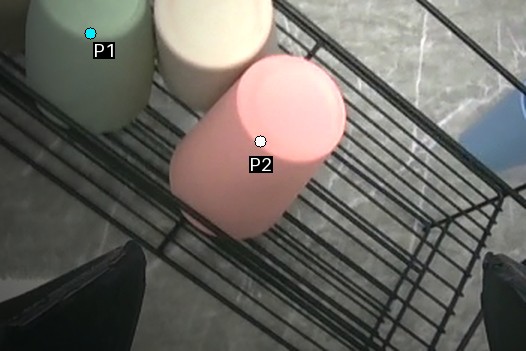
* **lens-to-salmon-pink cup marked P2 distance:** 0.29 m.
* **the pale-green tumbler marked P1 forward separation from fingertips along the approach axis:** 0.17 m.
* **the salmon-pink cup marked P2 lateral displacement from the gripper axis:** Left by 0.03 m.
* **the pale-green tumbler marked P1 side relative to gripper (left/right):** Left.
